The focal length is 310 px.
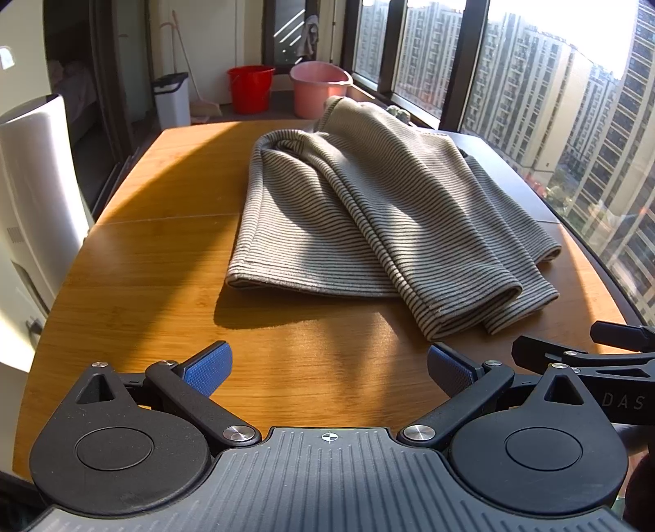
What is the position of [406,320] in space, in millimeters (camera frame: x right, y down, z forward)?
(56, 38, 213)

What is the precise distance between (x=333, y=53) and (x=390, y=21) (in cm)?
75.7

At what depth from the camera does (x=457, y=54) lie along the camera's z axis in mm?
1008

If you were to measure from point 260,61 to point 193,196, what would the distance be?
2.261m

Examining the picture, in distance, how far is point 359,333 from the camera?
0.205 m

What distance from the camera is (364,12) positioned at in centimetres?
168.4

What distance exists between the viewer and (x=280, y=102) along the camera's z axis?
2.027 meters

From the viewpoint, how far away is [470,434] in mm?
58

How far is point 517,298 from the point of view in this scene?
20.7cm

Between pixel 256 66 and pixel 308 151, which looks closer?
pixel 308 151

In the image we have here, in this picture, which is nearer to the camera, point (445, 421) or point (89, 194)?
point (445, 421)

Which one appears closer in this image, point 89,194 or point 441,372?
point 441,372

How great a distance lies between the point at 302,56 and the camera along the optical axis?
1984mm

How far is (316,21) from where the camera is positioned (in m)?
1.774

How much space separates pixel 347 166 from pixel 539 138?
3.413ft

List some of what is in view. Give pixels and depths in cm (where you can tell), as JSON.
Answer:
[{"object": "white appliance", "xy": [37, 196]}, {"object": "pink bucket", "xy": [319, 88], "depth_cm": 168.1}, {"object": "white bin", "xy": [172, 98], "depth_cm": 142.6}, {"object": "red bucket", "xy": [249, 88], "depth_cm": 175.6}, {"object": "wooden table", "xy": [155, 262], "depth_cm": 23.7}]

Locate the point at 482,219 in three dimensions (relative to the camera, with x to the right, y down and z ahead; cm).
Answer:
(15.9, -5.0, 28.2)

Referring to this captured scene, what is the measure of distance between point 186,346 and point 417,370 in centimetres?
15.6
